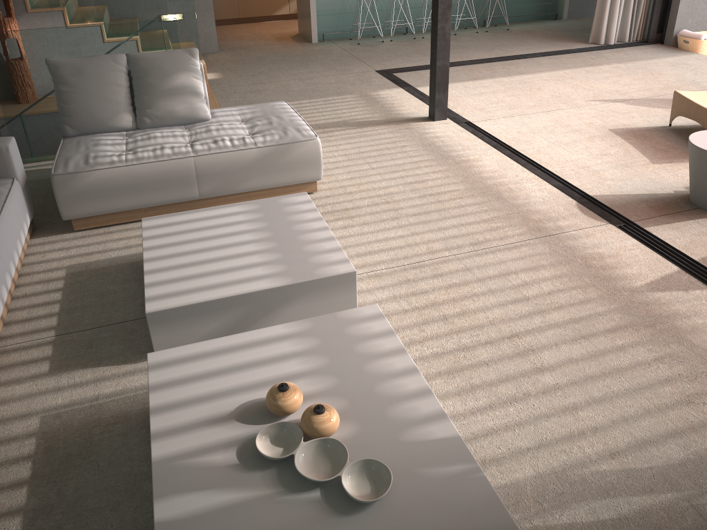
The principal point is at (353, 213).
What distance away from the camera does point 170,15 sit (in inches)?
256

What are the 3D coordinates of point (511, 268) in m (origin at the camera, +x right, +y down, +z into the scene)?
(0.81, 0.28, 3.14)

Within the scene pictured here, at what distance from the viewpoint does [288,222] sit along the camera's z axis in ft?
10.3

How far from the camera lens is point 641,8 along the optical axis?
775 cm

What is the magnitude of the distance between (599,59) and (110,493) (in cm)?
699

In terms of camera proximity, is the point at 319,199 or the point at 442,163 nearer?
the point at 319,199

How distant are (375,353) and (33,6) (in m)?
5.68

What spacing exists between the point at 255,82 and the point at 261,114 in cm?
249

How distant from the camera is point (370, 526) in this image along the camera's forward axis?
62.6 inches

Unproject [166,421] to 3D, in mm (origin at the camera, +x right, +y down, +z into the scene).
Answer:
(-593, 661, 1937)

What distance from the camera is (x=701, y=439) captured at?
6.97 feet

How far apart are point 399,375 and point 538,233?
1692 millimetres

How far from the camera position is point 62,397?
94.6 inches

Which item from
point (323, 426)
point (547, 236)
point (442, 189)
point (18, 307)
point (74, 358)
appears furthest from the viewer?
point (442, 189)

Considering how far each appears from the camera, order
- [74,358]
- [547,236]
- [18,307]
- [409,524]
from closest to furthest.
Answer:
[409,524], [74,358], [18,307], [547,236]

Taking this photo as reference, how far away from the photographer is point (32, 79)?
4430mm

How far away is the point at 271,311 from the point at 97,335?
82 cm

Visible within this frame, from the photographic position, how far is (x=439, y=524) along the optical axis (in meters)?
1.59

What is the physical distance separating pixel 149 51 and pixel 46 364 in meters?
2.76

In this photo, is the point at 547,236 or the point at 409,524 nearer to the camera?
the point at 409,524

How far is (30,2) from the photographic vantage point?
19.8ft

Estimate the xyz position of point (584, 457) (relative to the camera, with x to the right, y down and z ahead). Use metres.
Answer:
(0.79, 0.83, 2.07)

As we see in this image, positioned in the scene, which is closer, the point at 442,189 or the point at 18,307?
the point at 18,307
